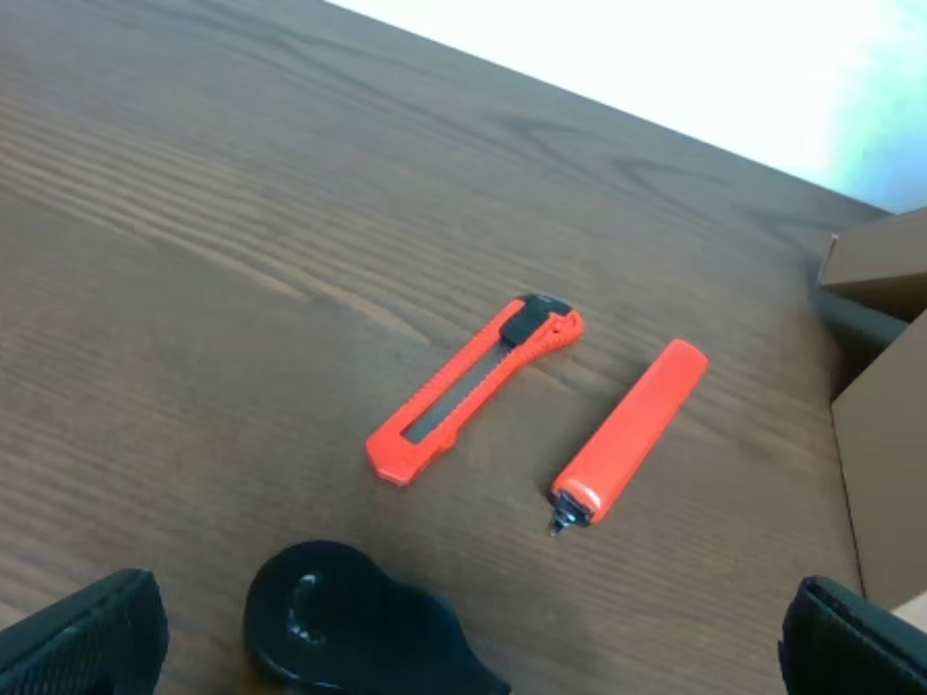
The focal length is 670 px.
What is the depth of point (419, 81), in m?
0.50
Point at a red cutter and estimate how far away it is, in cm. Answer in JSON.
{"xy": [470, 383], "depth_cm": 29.5}
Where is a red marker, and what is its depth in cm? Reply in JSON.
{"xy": [625, 431], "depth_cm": 26.9}
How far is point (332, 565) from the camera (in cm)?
21.5
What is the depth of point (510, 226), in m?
0.41
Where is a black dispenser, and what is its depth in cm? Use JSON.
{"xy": [356, 633], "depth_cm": 20.5}
